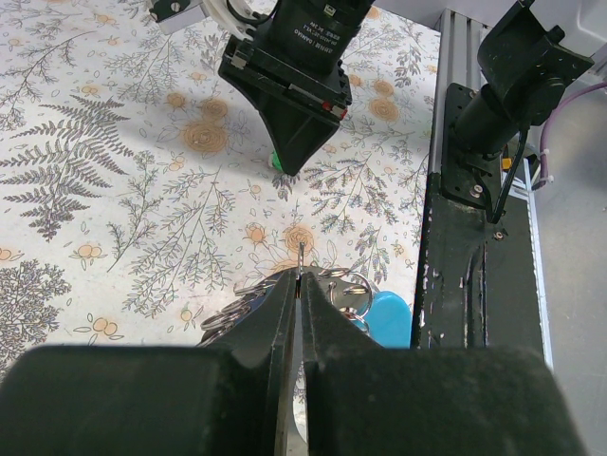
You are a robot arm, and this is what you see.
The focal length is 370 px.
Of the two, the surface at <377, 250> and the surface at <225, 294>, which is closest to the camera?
The surface at <225, 294> is closer to the camera.

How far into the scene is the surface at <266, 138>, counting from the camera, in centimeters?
Maybe 38.0 centimeters.

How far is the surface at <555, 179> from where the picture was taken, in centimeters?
Estimated at 45.4 centimeters.

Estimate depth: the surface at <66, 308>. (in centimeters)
It's roughly 25.7 centimeters from the lens.

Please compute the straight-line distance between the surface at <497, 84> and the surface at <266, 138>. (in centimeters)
About 23.1 centimeters apart.

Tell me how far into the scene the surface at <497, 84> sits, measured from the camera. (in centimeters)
Looks like 34.9 centimeters.

